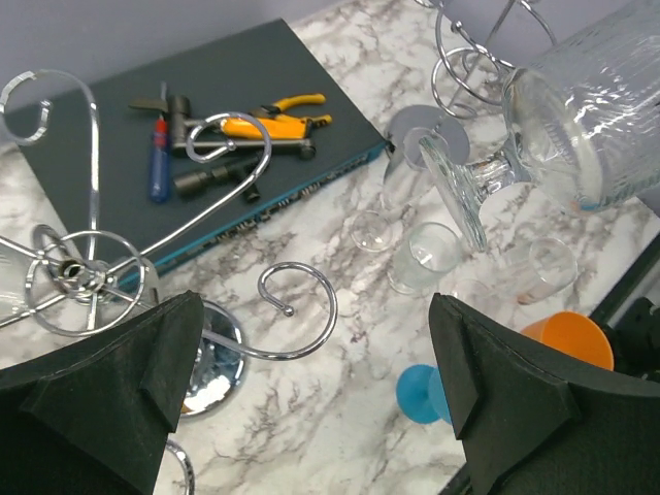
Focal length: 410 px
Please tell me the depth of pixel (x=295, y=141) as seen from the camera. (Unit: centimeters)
I'd say 56.4 centimetres.
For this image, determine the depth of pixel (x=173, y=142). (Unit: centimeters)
Around 53.3 centimetres.
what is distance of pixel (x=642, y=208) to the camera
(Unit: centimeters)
Pixel (x=642, y=208) sits about 73.0 centimetres away.
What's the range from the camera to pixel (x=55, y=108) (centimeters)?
Looks like 54.2 centimetres.
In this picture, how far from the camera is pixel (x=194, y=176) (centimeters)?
Its depth is about 50.9 centimetres.
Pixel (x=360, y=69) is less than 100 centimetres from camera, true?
Yes.
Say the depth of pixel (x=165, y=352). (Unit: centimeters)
Its depth is about 11.8 centimetres.
